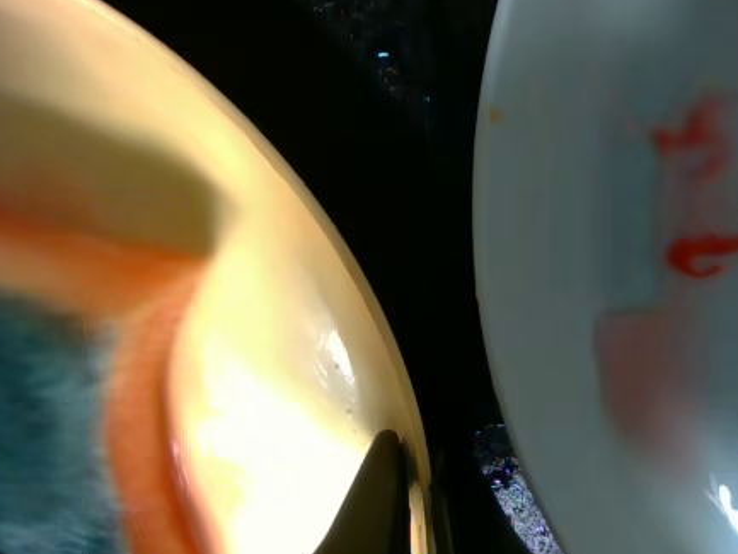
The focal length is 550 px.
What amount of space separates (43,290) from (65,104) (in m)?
0.036

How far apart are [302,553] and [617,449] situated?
0.210ft

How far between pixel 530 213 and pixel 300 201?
38 millimetres

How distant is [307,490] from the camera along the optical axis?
107mm

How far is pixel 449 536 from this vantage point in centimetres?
6.4

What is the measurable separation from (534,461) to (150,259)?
77mm

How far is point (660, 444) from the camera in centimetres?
8.6

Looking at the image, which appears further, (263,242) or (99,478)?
(99,478)

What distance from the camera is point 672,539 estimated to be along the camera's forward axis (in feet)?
0.282

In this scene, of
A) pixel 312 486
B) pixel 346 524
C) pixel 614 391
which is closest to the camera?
pixel 346 524

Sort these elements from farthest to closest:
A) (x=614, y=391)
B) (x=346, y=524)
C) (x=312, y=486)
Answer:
(x=312, y=486) > (x=614, y=391) > (x=346, y=524)

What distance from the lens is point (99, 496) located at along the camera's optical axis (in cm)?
12.0

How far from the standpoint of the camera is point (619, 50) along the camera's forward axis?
0.072m

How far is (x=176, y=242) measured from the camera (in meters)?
0.104

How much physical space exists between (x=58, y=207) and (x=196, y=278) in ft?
0.095

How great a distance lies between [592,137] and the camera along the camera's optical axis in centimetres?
7.6

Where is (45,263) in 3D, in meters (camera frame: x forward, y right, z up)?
(0.109, -0.061, 0.003)

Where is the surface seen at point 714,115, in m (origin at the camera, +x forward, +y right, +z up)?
(0.072, 0.047, 0.022)

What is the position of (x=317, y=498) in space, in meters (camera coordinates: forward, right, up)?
(0.107, -0.010, -0.042)

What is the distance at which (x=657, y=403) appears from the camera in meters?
0.084

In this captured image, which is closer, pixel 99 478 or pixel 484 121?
pixel 484 121

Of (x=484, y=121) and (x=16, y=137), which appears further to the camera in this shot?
(x=16, y=137)

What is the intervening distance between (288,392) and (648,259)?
0.213 ft
